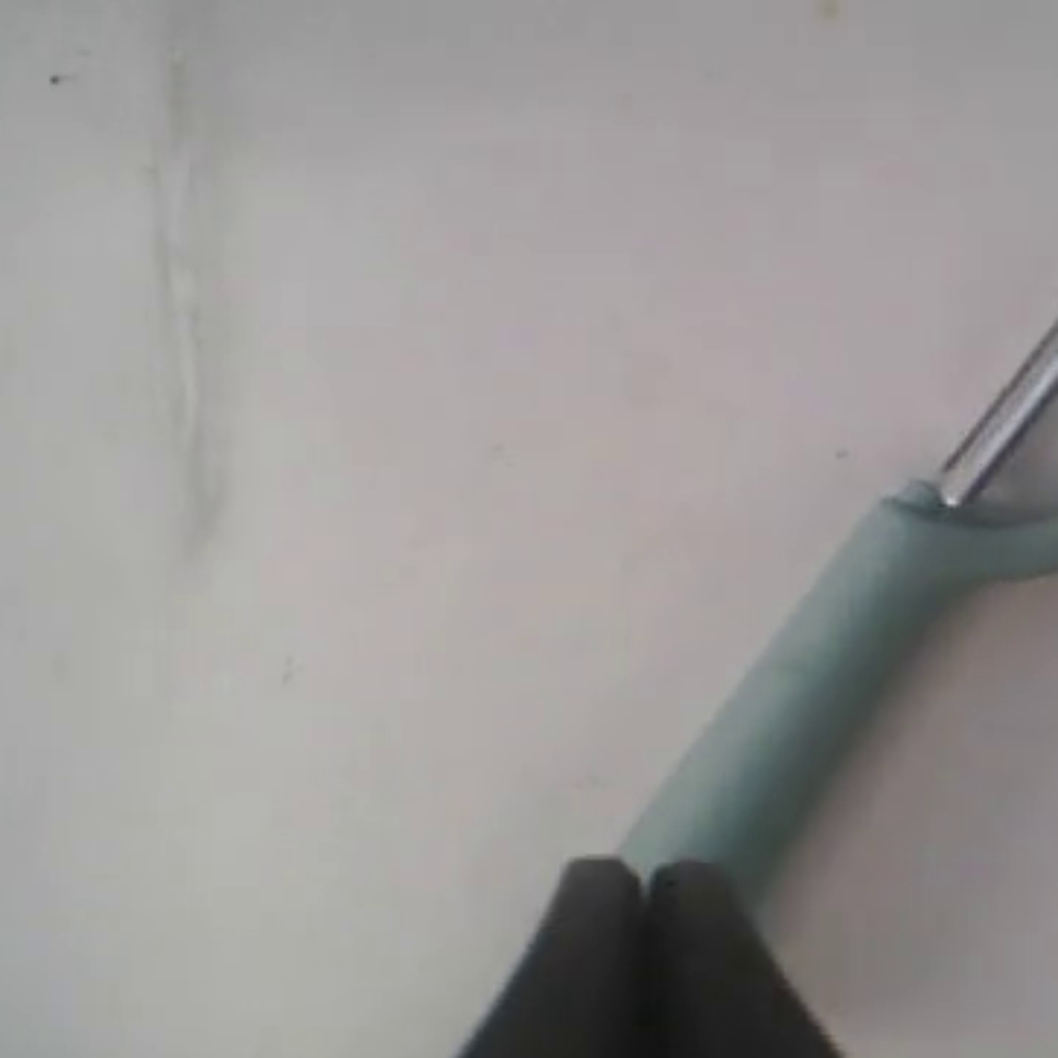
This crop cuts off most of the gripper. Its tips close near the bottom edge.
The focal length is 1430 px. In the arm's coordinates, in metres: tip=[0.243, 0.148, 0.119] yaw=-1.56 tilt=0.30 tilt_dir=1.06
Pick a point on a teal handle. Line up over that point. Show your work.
Teal handle: pixel (733, 802)
Going straight down, the gripper lands at: (801, 726)
Error right in the image ~ -0.009 m
Error up in the image ~ -0.013 m
Image right, in the arm's axes = (cos(yaw), sin(yaw)) = (cos(-1.56), sin(-1.56)) = (0.011, -1.000)
Image up, in the arm's axes = (-sin(yaw), cos(yaw)) = (1.000, 0.011)
Move = error right * image right + error up * image up = -0.009 * (0.011, -1.000) + (-0.013) * (1.000, 0.011) = (-0.013, 0.009) m
New position = tip + move = (0.243, 0.148) + (-0.013, 0.009) = (0.230, 0.157) m
Distance to move = sqrt((-0.013)**2 + 0.009**2) = 0.016 m
Lined up before moving (within 0.02 m)? 0.016 < 0.02, so yes
